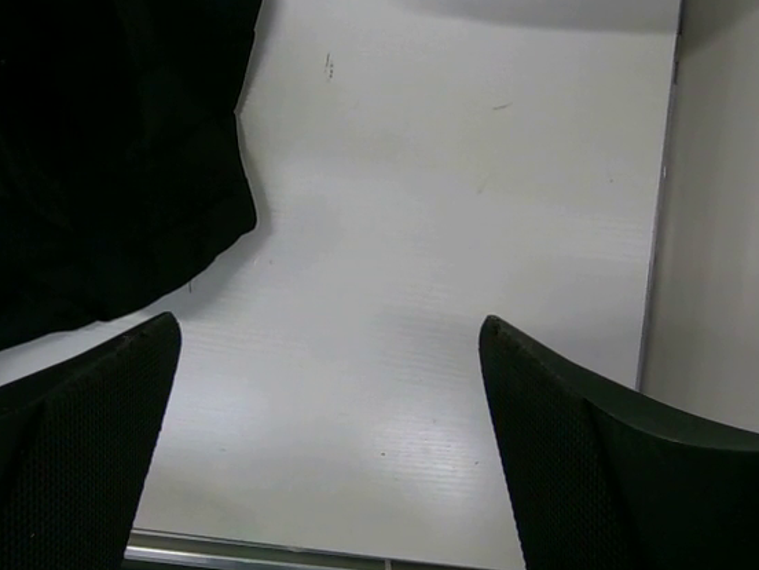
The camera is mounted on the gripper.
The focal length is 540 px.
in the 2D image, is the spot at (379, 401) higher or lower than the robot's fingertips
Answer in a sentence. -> The spot at (379, 401) is lower in the 2D image.
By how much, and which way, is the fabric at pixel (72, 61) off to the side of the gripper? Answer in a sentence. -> The side-to-side move that centers the gripper on the fabric at pixel (72, 61) is 16.1 cm to the left.
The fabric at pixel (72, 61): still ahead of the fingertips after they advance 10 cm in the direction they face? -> Yes.
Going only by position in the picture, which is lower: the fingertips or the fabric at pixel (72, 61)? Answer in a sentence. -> The fingertips are lower in the picture.
